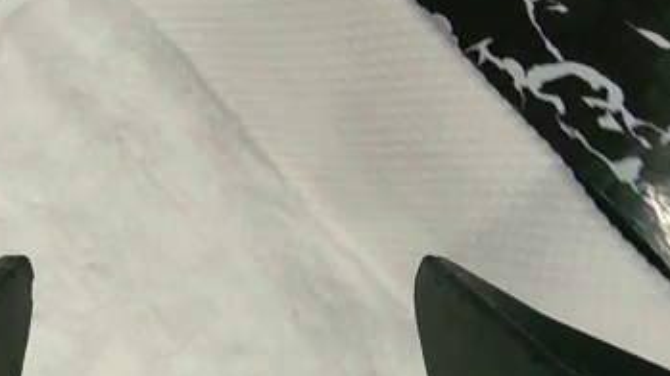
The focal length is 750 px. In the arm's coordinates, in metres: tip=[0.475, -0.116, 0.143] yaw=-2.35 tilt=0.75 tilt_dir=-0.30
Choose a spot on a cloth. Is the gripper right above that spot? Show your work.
Cloth: pixel (225, 137)
Going straight down, the gripper lands at: (366, 165)
Gap right in the image ~ -0.052 m
Gap up in the image ~ 0.007 m
Image right, in the arm's axes = (cos(yaw), sin(yaw)) = (cos(-2.35), sin(-2.35)) = (-0.703, -0.711)
Image up, in the arm's axes = (-sin(yaw), cos(yaw)) = (0.711, -0.703)
Move = gap right * image right + gap up * image up = -0.052 * (-0.703, -0.711) + 0.007 * (0.711, -0.703) = (0.042, 0.032) m
Target = tip + move = (0.475, -0.116) + (0.042, 0.032) = (0.517, -0.084) m
Length of the move = sqrt(0.042**2 + 0.032**2) = 0.053 m
Lined up (within 0.02 m)? 0.053 >= 0.02, so no
